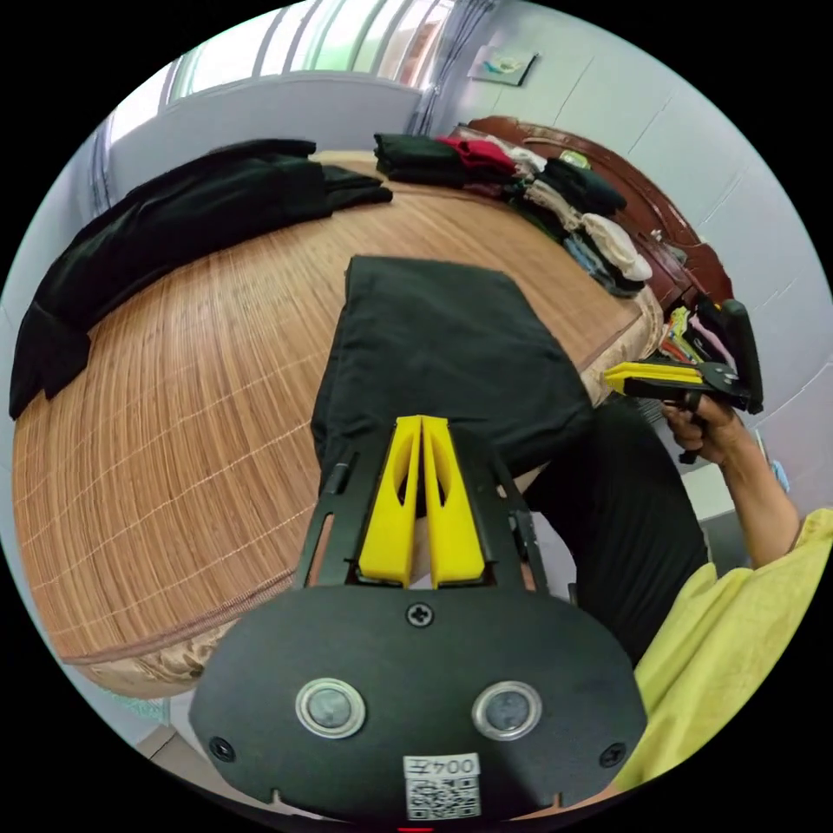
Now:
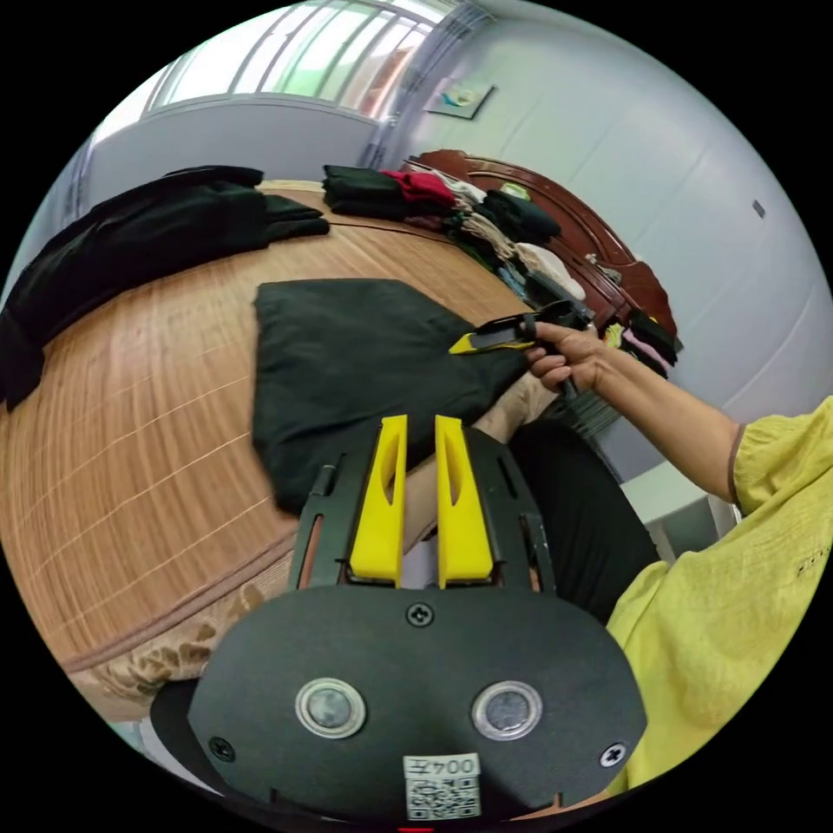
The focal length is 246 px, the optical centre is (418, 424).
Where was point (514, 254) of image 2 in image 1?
[581, 226]
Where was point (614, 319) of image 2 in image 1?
[680, 302]
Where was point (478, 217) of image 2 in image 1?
[541, 185]
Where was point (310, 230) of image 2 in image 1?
[372, 198]
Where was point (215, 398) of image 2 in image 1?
[295, 372]
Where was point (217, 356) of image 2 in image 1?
[293, 327]
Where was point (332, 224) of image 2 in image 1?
[393, 192]
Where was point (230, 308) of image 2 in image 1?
[301, 278]
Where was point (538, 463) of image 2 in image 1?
[611, 451]
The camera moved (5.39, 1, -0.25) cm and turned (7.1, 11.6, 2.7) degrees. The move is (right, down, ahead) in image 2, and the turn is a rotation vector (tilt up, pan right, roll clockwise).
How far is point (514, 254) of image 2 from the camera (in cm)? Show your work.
In image 1: (581, 226)
Lens distortion: too large to triangulate
Depth ≈ 105.4 cm
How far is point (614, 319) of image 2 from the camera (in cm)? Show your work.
In image 1: (680, 302)
Lens distortion: too large to triangulate
Depth ≈ 120.9 cm
